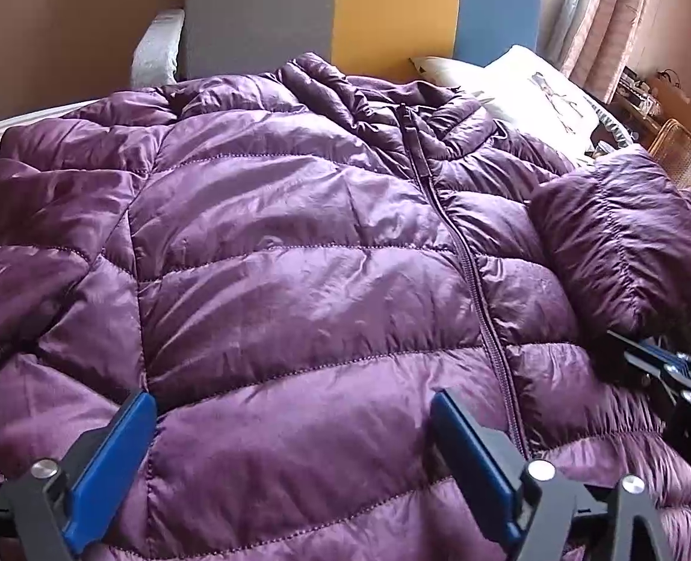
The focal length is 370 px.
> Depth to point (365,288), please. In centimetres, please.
14
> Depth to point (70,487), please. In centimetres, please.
5
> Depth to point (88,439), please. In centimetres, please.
7
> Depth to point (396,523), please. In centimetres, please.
9
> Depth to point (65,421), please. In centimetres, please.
8
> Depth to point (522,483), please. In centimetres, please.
7
